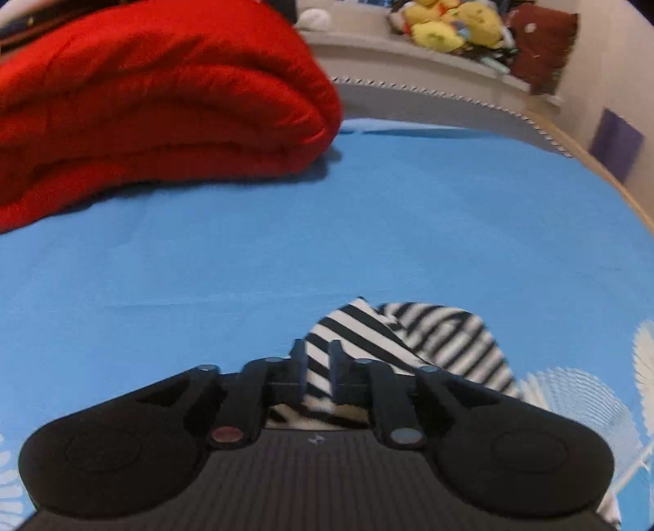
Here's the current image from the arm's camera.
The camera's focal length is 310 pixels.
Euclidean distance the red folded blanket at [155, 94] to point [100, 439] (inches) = 11.9
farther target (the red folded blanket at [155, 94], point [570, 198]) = point [570, 198]
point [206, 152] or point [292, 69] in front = point [292, 69]
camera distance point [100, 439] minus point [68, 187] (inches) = -9.4
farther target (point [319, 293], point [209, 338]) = point [319, 293]
